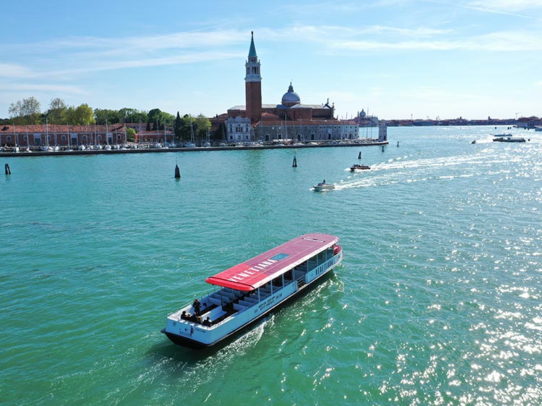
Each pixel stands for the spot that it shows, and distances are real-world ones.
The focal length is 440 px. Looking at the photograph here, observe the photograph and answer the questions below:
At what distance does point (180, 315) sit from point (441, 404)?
937 cm

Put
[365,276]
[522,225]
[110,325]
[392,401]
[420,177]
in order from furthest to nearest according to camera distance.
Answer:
[420,177]
[522,225]
[365,276]
[110,325]
[392,401]

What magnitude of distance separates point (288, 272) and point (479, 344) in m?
8.53

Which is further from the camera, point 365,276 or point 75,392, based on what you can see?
point 365,276

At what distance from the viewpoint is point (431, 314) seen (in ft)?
61.1

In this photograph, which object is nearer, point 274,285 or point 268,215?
point 274,285

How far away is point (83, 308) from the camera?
64.1 ft

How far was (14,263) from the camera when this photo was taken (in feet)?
83.3

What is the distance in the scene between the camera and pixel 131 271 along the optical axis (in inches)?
933

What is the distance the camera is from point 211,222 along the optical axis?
34795 millimetres

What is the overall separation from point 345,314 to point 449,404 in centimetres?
630

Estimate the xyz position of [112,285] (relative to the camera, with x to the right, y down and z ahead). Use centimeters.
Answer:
(-795, 412, 2192)

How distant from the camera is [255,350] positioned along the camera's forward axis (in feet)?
53.1

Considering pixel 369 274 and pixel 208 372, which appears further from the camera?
pixel 369 274

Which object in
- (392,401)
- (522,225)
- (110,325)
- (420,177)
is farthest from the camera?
(420,177)

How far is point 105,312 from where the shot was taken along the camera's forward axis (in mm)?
19191

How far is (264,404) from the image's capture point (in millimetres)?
13446

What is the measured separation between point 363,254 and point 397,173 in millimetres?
39929

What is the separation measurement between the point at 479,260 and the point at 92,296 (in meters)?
20.8

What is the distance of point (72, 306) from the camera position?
19770 millimetres

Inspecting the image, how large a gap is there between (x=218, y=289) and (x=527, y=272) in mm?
16450

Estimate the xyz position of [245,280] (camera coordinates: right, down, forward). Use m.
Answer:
(-1.04, 3.19, 17.82)

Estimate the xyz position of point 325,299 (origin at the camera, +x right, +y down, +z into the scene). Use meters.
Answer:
(2.56, 4.56, 20.51)
